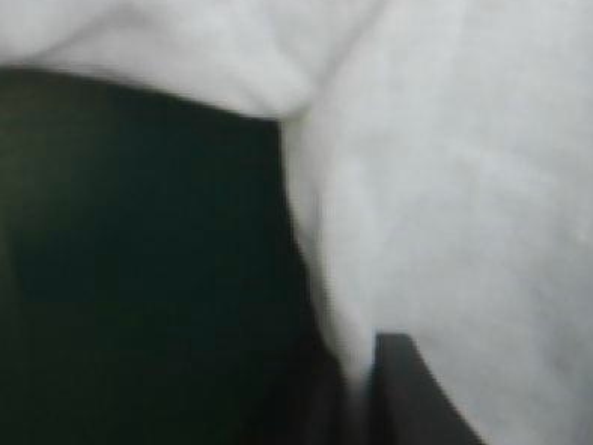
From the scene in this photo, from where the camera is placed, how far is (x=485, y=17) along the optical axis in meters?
0.101

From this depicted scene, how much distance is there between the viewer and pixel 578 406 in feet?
0.404

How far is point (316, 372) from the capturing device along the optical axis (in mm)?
102

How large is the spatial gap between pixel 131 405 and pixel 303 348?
0.033m

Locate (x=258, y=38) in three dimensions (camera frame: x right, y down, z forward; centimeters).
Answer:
(-0.5, -2.4, 9.6)

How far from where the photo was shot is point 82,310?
0.389 ft

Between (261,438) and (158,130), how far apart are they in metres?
0.046

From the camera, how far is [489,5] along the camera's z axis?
10.1 cm

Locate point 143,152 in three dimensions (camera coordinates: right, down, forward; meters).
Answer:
(-0.022, -0.010, 0.109)

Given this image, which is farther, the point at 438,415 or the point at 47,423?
the point at 47,423

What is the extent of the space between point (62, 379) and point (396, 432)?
0.061 metres

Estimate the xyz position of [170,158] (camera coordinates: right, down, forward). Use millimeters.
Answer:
(-18, -9, 109)

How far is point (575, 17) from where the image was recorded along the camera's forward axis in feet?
0.332

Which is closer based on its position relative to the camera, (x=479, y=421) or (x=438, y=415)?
(x=438, y=415)

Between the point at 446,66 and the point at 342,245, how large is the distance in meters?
0.030

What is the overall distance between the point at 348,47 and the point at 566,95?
33 millimetres

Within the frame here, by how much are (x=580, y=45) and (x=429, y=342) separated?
0.051 metres

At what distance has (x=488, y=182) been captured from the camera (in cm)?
11.0

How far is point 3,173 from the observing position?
0.111 meters

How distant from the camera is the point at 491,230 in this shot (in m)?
0.113
